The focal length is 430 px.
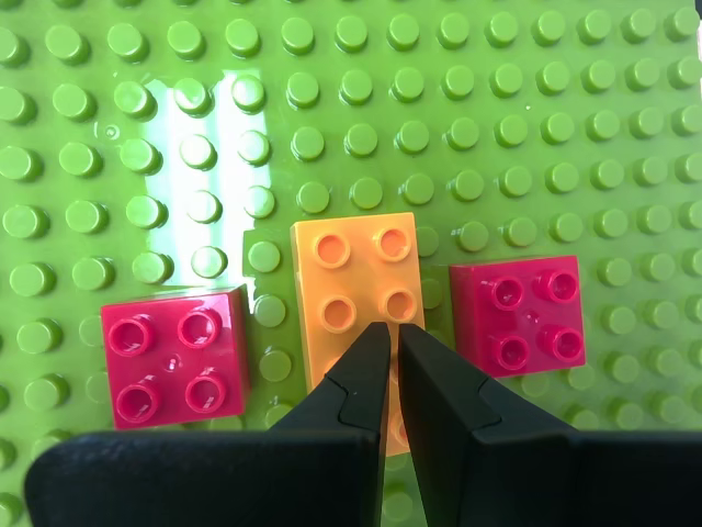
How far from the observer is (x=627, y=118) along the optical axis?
142 millimetres

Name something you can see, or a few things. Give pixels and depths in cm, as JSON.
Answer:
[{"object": "yellow brick", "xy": [357, 298], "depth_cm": 11.2}, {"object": "plate", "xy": [494, 110], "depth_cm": 13.7}]

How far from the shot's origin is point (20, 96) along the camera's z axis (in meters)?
0.12

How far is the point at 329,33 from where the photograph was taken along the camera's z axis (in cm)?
13.1

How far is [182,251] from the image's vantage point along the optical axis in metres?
0.13

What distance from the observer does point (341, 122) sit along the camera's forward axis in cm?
13.2

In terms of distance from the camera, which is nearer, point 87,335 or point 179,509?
point 179,509

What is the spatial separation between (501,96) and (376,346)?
0.10 meters

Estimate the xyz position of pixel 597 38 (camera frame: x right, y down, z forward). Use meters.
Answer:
(0.077, -0.072, 0.137)

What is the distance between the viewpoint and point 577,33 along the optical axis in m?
0.14

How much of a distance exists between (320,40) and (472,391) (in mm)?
111

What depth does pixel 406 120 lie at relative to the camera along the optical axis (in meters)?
0.13

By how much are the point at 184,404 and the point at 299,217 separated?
6.0 cm

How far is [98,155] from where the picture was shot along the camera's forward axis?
0.404 ft

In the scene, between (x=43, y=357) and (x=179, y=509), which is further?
(x=43, y=357)

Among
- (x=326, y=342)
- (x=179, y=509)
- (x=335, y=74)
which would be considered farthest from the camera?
(x=335, y=74)

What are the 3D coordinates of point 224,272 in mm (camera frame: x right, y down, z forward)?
(-40, 3, 129)

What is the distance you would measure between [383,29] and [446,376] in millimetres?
109
